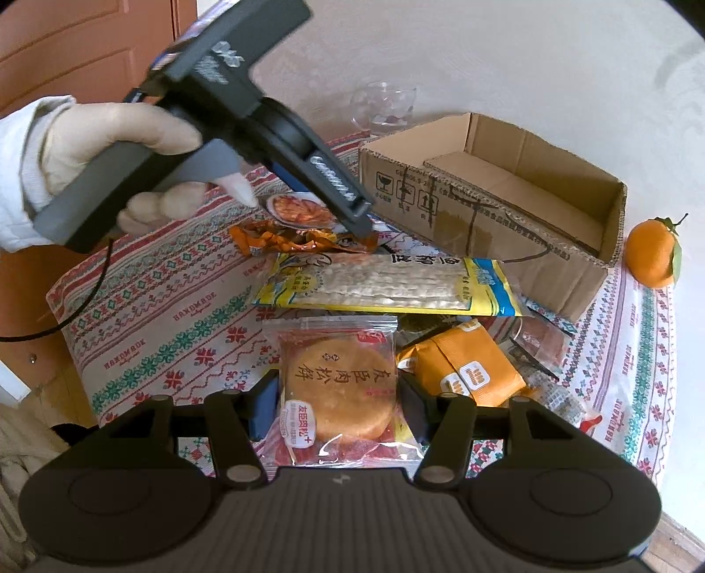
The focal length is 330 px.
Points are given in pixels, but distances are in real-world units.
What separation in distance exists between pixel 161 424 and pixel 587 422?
227 mm

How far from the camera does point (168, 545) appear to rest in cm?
3.3

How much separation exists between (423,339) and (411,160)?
254 millimetres

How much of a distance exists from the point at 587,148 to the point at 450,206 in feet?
0.91

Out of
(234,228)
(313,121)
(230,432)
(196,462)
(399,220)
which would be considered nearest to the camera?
(230,432)

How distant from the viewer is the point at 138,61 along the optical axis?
0.52m

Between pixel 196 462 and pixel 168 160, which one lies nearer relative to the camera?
pixel 168 160

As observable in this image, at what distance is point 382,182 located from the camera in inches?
11.64

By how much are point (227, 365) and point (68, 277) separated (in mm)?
251

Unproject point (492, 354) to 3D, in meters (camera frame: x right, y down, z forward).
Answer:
(0.088, 0.031, 0.181)

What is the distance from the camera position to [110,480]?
4.3cm

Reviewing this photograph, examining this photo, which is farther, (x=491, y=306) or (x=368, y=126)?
(x=368, y=126)

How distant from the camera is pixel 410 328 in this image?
215mm

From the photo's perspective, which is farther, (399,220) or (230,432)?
(399,220)

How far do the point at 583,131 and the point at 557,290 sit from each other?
279mm

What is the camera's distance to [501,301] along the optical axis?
0.644 ft

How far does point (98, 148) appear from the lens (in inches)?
4.71

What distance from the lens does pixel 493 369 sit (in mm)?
174

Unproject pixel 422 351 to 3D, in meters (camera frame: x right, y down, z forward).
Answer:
(0.044, 0.029, 0.184)

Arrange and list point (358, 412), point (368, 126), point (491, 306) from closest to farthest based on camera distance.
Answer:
1. point (358, 412)
2. point (491, 306)
3. point (368, 126)

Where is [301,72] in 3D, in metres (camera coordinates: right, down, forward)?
(-0.099, -0.505, 0.584)

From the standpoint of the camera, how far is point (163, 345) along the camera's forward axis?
218mm

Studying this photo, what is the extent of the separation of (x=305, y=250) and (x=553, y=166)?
1.192 ft
